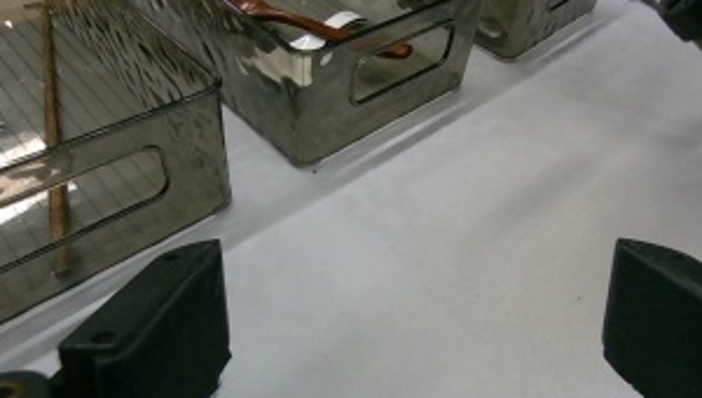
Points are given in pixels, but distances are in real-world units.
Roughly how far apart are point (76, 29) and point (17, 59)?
42 millimetres

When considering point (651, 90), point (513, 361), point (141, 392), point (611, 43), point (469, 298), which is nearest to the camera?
point (141, 392)

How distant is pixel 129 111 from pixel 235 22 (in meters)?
0.095

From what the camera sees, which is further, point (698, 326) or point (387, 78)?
point (387, 78)

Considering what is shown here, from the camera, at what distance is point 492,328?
0.779 feet

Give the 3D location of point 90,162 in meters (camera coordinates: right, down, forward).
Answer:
(-0.100, -0.014, 0.201)

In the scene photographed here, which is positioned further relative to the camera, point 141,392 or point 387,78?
point 387,78

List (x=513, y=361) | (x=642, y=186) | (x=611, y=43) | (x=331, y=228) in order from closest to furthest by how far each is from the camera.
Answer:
1. (x=513, y=361)
2. (x=331, y=228)
3. (x=642, y=186)
4. (x=611, y=43)

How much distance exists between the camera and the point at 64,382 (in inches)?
2.65

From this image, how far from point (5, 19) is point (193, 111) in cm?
25.4

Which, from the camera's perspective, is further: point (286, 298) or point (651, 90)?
point (651, 90)

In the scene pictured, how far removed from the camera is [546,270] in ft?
0.864

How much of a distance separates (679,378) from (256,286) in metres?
0.197

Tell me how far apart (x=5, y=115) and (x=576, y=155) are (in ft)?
1.155

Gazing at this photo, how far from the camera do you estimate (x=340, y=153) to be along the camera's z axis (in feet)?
1.024

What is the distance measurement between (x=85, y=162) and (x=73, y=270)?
0.057m

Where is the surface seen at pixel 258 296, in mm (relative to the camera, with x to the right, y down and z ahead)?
(-44, 46, 242)

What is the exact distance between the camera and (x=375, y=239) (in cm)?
26.9

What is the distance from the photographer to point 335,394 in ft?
0.694

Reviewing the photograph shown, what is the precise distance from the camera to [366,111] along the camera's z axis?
0.304 meters

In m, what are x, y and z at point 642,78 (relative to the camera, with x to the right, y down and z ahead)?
(0.234, -0.097, 0.400)

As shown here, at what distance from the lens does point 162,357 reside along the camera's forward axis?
7.4 centimetres

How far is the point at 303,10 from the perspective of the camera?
0.422 m
